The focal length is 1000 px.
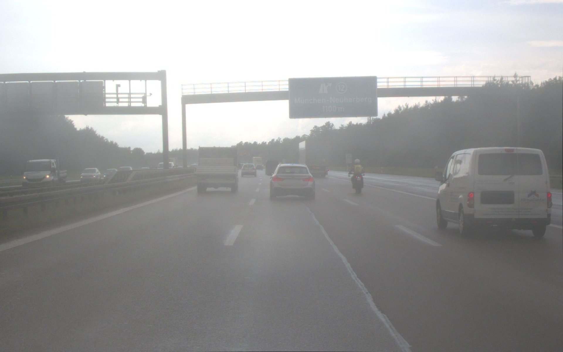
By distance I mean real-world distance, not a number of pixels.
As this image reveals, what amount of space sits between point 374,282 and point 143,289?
2.88 meters

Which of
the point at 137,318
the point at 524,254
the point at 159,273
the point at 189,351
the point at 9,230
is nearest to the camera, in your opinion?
the point at 189,351

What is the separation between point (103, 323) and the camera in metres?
9.37

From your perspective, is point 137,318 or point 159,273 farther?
point 159,273

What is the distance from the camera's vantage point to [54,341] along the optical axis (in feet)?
27.6

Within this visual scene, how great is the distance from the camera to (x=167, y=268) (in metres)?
14.2

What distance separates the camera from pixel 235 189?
161 feet

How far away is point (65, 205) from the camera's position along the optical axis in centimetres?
2946

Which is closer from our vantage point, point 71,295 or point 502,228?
point 71,295

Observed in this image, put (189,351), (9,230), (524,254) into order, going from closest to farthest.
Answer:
1. (189,351)
2. (524,254)
3. (9,230)

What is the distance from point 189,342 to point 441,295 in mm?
3975

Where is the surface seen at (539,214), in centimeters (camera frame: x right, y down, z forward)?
(480, 78, 1857)

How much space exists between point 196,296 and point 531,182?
927 cm

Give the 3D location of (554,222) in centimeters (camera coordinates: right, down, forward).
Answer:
(509, 92, 1858)

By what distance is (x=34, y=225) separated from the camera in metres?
22.9

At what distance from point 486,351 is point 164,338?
263cm

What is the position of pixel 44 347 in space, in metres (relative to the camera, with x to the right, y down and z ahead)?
(-1.89, 1.40, 8.09)

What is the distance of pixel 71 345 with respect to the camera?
8.27 metres

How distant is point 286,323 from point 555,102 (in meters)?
10.8

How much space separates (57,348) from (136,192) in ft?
106

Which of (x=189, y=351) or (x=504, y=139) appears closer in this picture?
(x=189, y=351)

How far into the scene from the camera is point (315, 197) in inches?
1540

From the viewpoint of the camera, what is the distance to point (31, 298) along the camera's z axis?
11.1 metres
